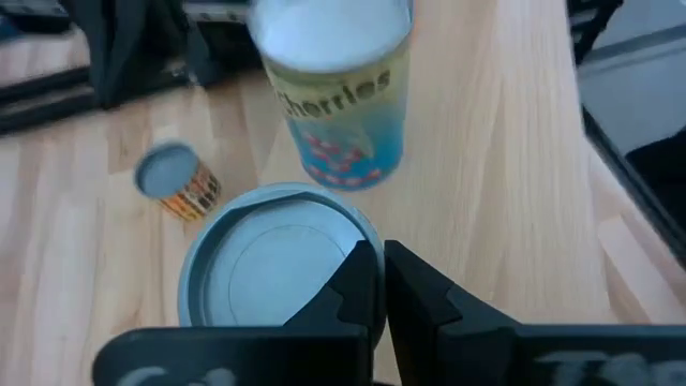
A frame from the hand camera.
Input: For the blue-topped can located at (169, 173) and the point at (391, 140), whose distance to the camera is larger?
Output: blue-topped can located at (169, 173)
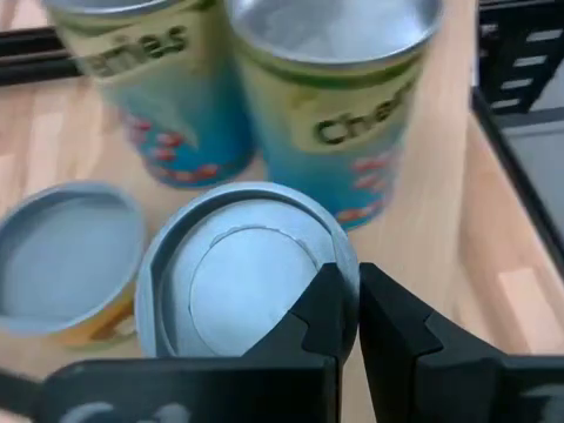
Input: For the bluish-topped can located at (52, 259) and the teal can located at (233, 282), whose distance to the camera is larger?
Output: bluish-topped can
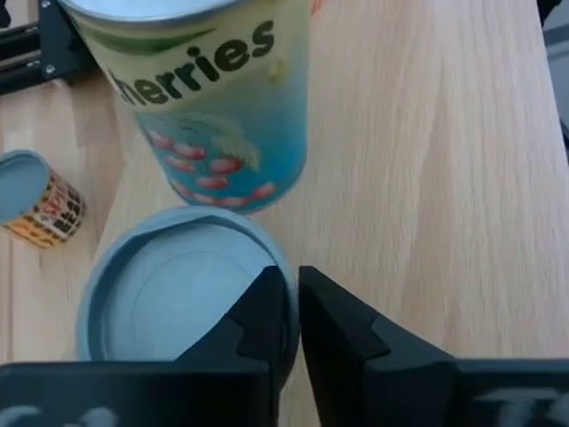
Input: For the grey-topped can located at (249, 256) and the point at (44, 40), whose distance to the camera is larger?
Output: point at (44, 40)
